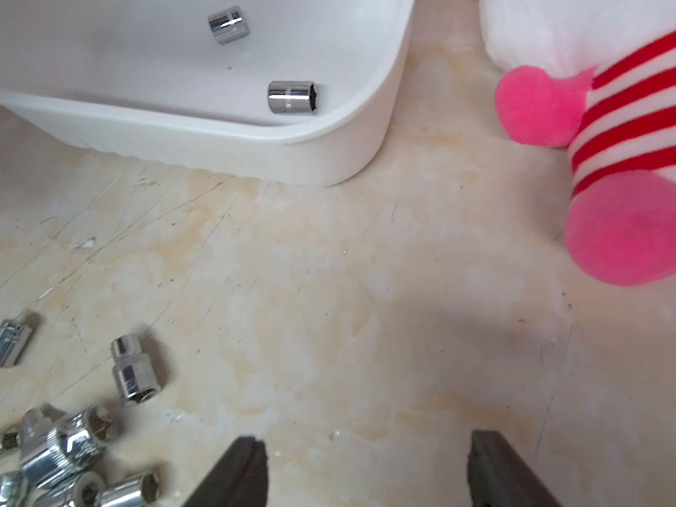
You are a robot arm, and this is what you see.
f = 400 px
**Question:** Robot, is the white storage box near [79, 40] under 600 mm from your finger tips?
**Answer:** Yes

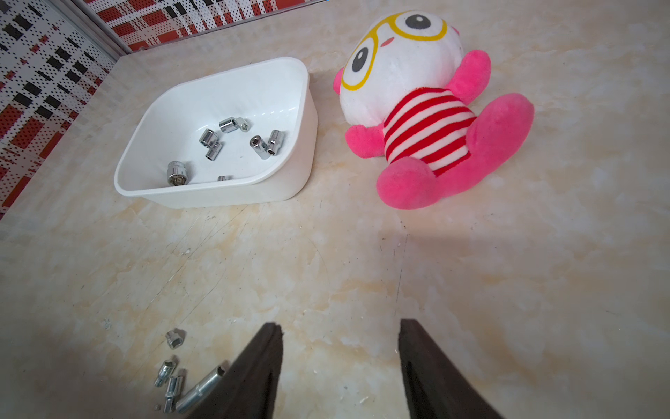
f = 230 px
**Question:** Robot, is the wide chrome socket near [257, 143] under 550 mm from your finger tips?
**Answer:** Yes

